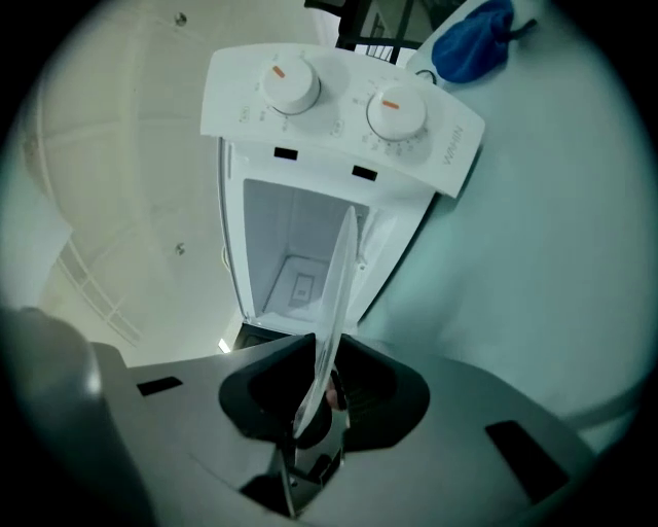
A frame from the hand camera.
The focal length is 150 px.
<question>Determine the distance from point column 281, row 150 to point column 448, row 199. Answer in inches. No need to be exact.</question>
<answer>7 in</answer>
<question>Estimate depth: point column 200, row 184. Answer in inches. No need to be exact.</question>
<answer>89 in</answer>
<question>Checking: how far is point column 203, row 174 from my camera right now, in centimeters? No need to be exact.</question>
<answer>221 cm</answer>
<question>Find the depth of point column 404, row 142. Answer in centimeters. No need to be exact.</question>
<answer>10 cm</answer>
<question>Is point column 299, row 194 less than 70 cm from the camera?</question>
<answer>Yes</answer>
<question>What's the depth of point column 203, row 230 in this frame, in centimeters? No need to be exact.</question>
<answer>263 cm</answer>
